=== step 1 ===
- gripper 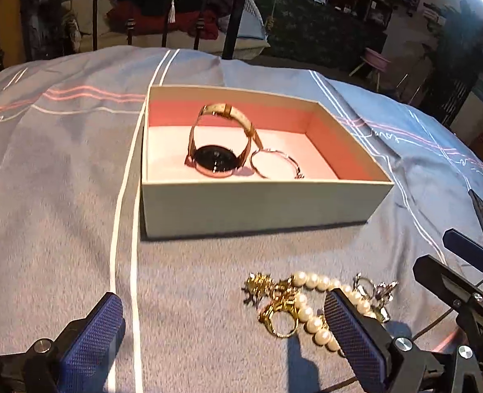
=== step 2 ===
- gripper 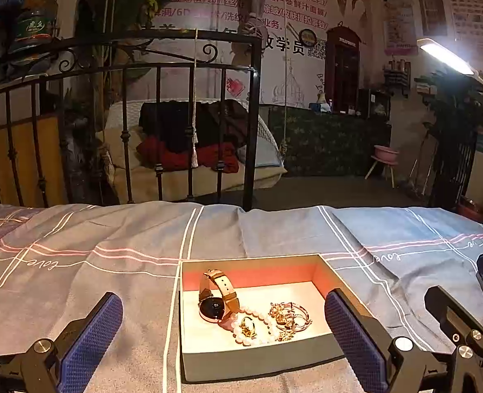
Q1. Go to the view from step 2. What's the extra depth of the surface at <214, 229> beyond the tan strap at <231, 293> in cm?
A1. 21.8

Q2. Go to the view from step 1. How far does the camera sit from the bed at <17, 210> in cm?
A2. 13.8

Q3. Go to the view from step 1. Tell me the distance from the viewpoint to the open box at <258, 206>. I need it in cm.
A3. 16.3

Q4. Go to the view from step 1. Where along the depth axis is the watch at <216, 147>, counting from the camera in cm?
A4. 23.0

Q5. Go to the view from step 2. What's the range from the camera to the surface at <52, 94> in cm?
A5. 93.7

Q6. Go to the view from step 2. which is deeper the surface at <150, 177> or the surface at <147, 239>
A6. surface at <150, 177>

